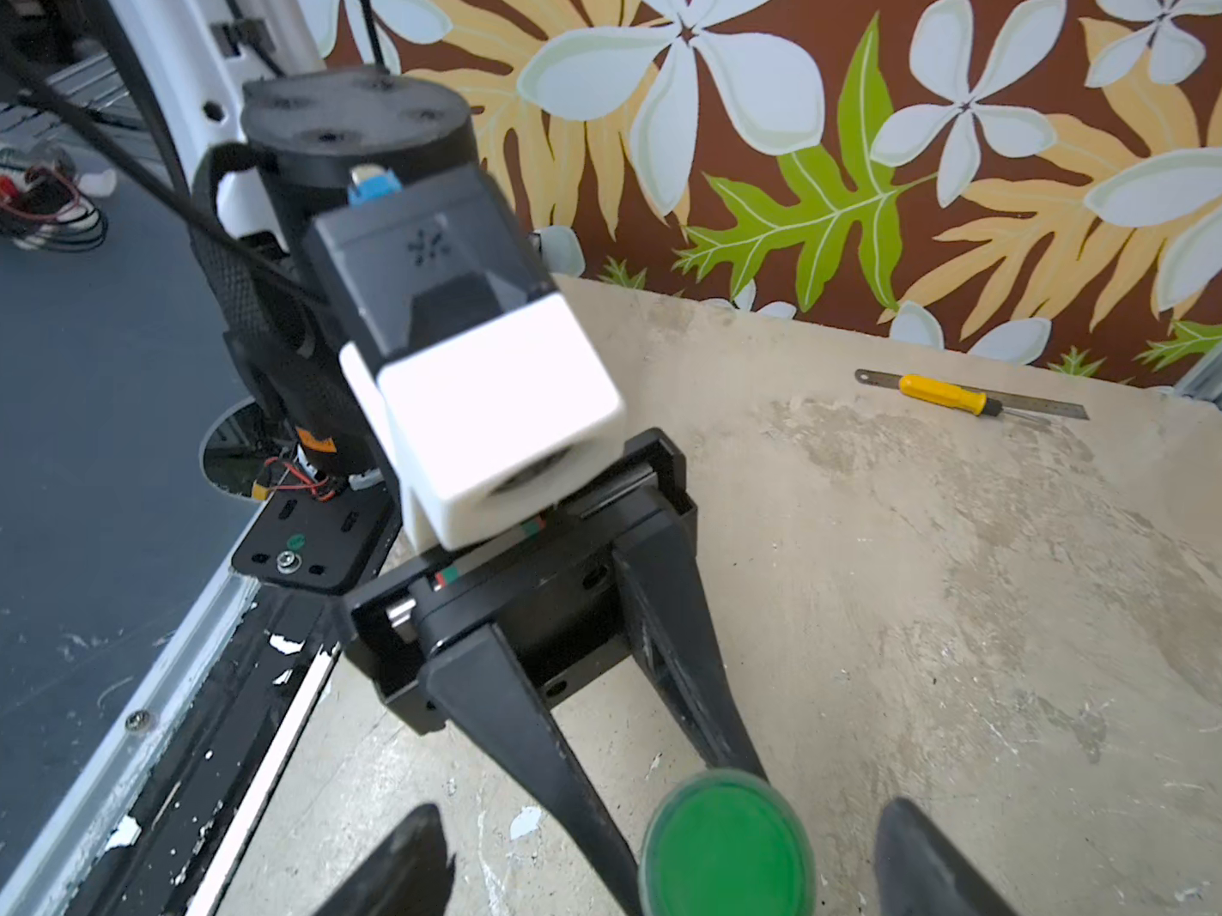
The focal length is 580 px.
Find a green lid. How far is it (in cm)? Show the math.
Location: (728, 880)
Edges: (641, 878), (814, 878)
Size in pixels = 814 − 641 = 173 px
Physical size ≈ 3.2 cm
Distance from the camera = focal length × physical size ÷ size in pixels = 580 × 3.2 ÷ 173 = 10.7 cm
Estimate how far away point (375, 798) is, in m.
0.297
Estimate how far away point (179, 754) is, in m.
0.298
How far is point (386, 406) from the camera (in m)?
0.083
